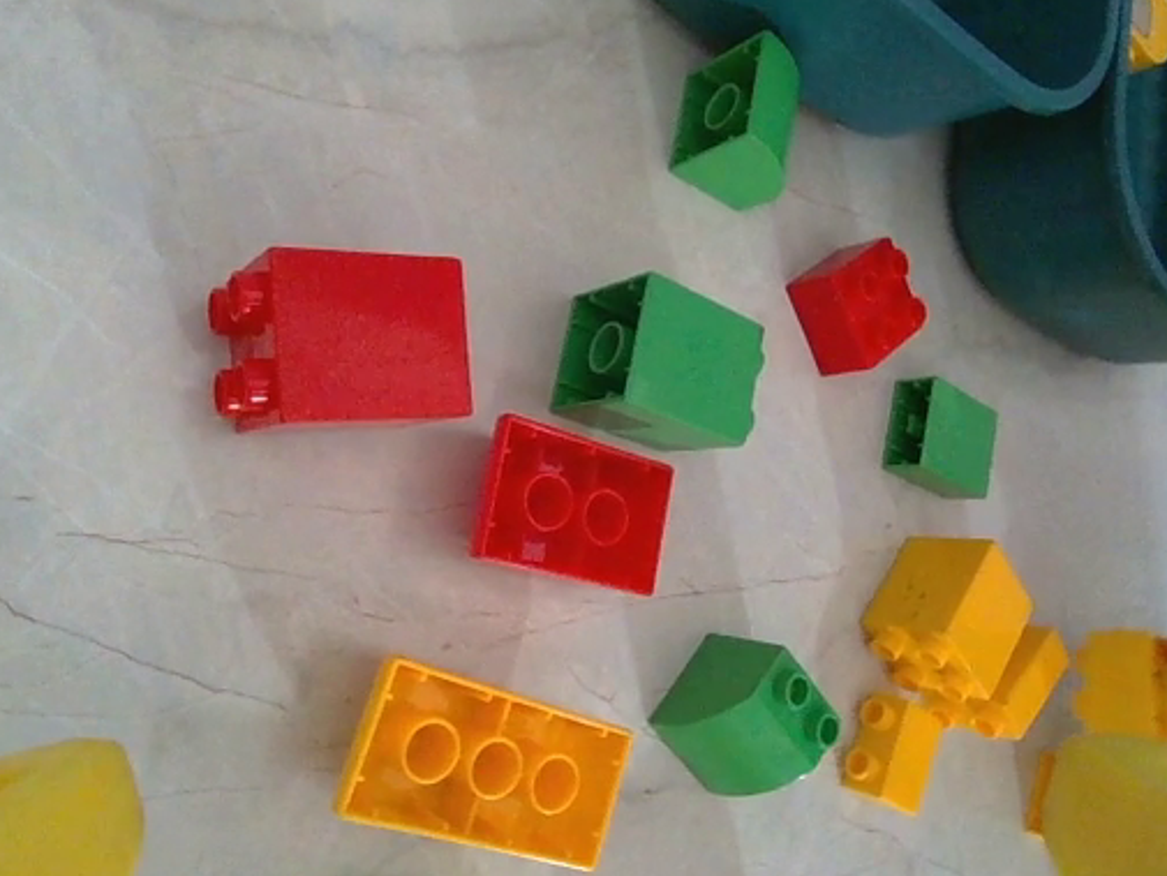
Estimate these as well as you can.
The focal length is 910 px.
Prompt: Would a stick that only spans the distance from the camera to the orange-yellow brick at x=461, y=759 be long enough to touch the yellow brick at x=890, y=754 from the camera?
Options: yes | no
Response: no

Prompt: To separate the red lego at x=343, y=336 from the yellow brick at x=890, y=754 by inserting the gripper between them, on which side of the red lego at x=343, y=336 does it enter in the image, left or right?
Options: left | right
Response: right

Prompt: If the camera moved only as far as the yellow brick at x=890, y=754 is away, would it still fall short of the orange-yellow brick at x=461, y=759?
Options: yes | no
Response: no

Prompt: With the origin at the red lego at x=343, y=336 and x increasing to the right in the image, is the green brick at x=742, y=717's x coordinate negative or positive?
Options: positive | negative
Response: positive

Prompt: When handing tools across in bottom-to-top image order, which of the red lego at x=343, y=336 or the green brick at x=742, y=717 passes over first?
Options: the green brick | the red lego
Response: the green brick

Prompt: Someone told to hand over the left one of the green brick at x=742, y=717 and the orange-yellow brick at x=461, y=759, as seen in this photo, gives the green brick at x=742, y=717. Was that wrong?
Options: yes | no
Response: yes

